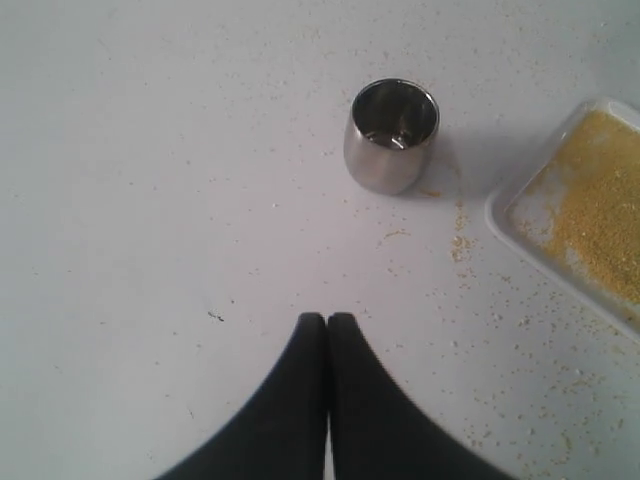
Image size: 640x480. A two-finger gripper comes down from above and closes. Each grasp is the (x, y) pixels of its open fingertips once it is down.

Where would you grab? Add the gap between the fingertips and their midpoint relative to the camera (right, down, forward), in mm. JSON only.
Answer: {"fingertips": [[337, 125], [444, 146]], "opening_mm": 88, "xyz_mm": [58, -66, 398]}

